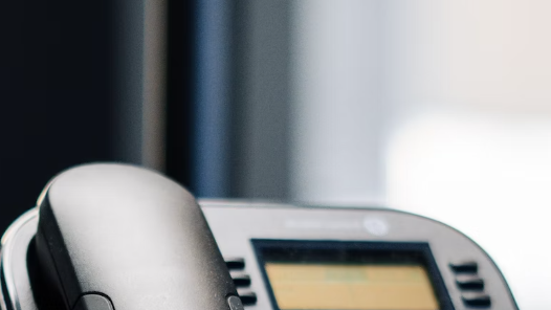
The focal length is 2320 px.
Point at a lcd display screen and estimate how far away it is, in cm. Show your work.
Location: (349, 279)
Endpoints: (262, 268), (437, 284)
Size in the image = √((437 − 262)² + (284 − 268)²) = 176 px
Physical size ≈ 5.7 cm
Depth = focal length × physical size / size in the image = 2320 × 5.7 / 176 = 75.1 cm
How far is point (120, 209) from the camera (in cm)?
71.4
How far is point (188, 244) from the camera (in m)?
0.72
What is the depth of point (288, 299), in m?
0.74
